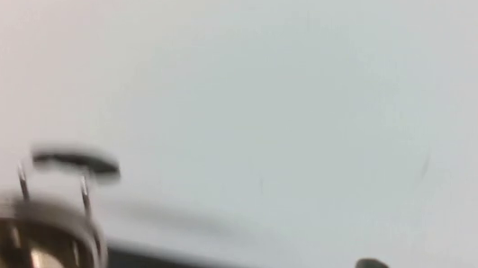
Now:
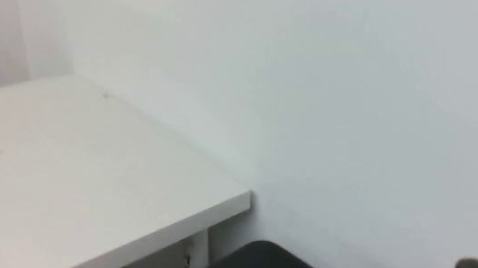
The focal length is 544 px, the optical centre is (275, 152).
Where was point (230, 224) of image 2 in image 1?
out of view
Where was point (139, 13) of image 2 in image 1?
out of view
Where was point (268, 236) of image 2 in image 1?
out of view
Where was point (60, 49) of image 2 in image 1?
out of view
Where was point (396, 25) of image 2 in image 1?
out of view
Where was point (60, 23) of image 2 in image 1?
out of view
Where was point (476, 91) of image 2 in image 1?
out of view
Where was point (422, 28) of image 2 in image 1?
out of view
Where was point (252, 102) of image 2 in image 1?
out of view
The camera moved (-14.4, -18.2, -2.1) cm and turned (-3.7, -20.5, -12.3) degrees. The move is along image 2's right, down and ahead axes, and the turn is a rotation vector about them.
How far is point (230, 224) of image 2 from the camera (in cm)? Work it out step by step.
Match in image 1: out of view, so can't triangulate
Depth by eye ≈ 86.9 cm
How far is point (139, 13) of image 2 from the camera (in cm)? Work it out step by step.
Match in image 1: out of view, so can't triangulate
Depth by eye ≈ 87.0 cm
